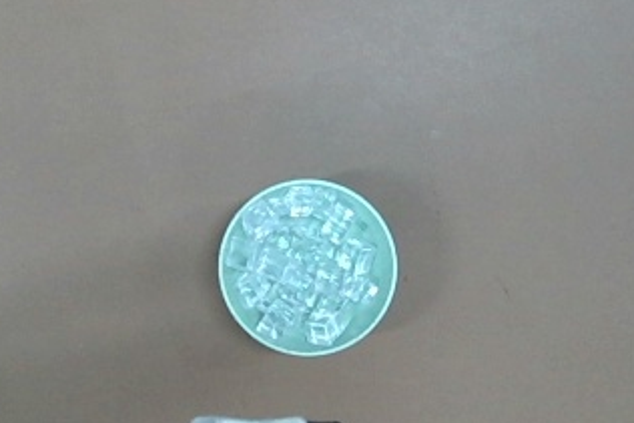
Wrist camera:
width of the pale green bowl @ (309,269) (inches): 5.3
